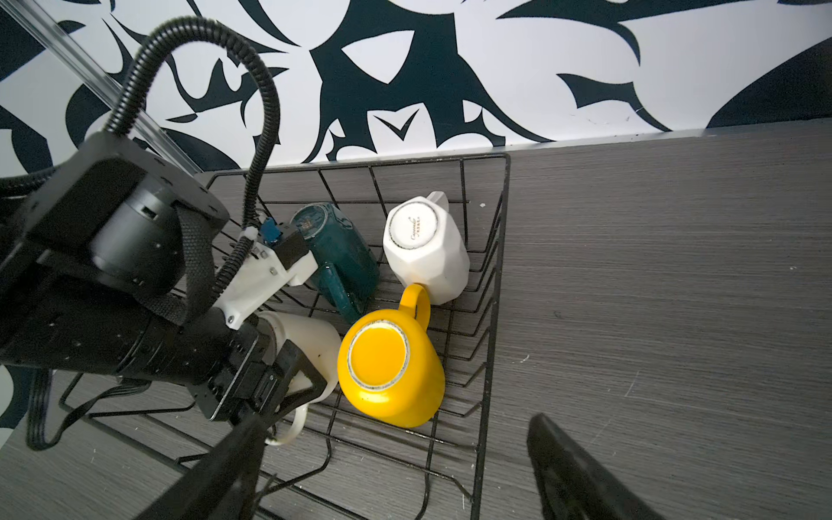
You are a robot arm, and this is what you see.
Ignoring left-right and up-down, how far ahead of the fingers along the gripper's pointing direction is the looped handle at x=414, y=304? (in inches)
6.2 inches
Still short of the yellow mug at x=391, y=374 after the jaws advance 6 inches straight ahead?
no
teleop check: sideways distance from claw to the yellow mug at x=391, y=374? (in inches)
0.1 inches left
need to line the fingers up with the white mug at x=426, y=251, which way, left or right?
right
How far forward of the tool tip is the white mug at x=426, y=251, along the tool axis? (in inches)
6.7 inches
